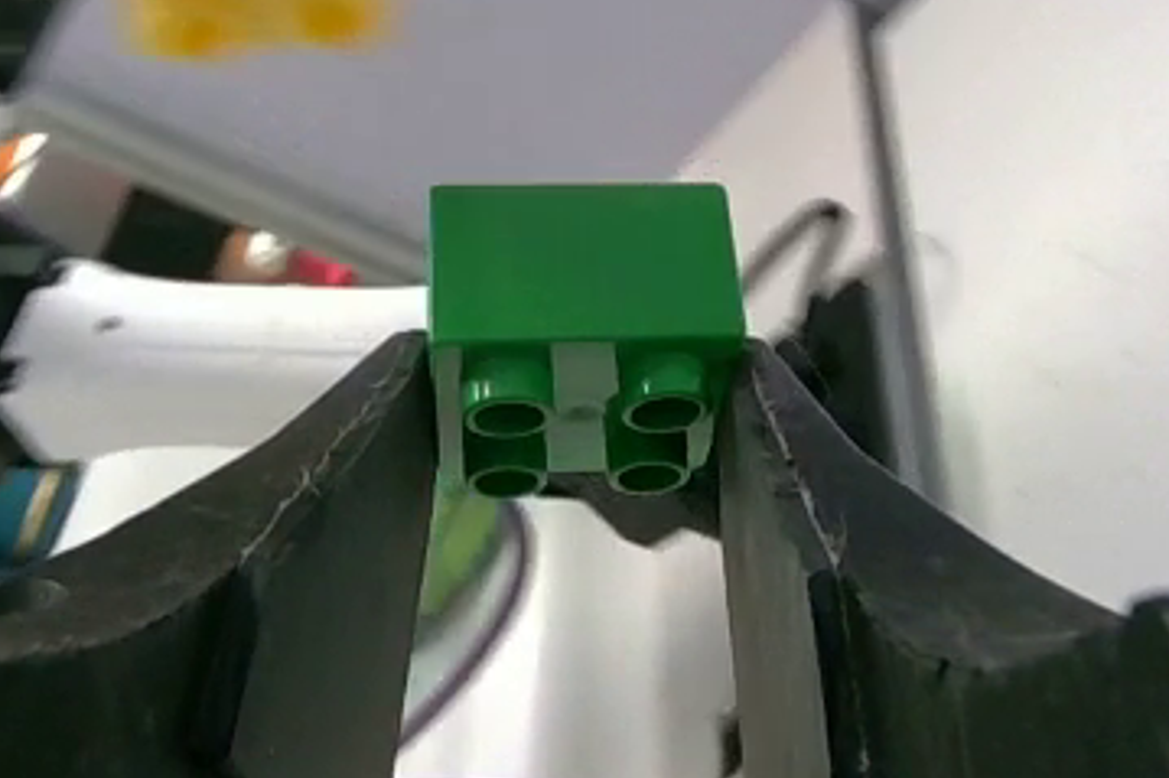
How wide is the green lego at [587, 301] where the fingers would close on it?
3.2cm
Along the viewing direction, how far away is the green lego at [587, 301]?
13.2cm
